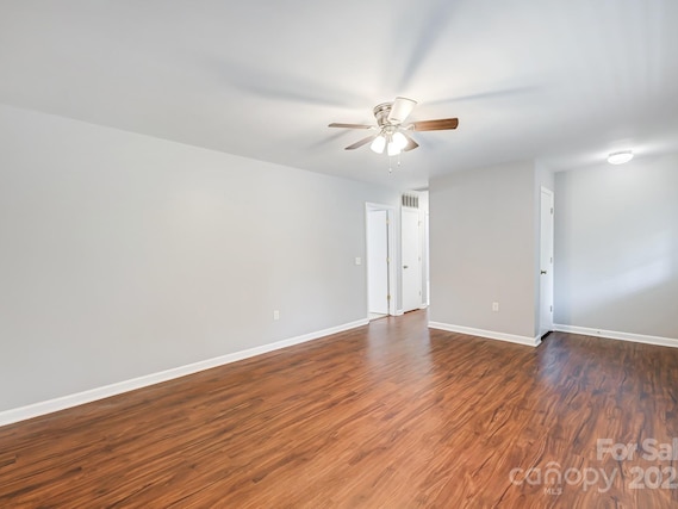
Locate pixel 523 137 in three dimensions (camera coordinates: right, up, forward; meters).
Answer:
(1.91, 1.21, 3.41)

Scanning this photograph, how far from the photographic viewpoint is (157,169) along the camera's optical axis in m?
3.38

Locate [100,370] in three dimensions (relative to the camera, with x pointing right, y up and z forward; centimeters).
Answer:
(-219, -106, 303)

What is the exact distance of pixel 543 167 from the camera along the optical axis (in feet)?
15.0

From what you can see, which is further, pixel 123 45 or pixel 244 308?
pixel 244 308

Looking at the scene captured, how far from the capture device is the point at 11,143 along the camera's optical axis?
8.55 feet

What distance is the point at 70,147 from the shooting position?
287cm

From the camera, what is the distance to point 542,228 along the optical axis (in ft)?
15.2

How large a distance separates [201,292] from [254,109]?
210 cm

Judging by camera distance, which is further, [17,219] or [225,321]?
[225,321]

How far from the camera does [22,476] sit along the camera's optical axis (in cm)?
201

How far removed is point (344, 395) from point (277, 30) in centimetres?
283

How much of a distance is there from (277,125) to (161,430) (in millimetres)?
2693

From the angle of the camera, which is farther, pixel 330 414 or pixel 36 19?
pixel 330 414

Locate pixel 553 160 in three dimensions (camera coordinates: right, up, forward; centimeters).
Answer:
(285, 125, 438)

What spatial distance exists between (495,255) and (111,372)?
4780 millimetres

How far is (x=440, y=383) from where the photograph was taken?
3263 mm

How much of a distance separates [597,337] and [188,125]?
5.89 metres

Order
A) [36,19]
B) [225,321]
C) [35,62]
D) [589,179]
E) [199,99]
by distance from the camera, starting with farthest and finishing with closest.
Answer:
1. [589,179]
2. [225,321]
3. [199,99]
4. [35,62]
5. [36,19]

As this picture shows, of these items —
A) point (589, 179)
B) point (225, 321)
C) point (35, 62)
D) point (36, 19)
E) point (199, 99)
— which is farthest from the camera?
point (589, 179)

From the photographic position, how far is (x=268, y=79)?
221 centimetres

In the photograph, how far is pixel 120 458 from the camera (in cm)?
217

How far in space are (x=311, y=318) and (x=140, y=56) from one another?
372 centimetres
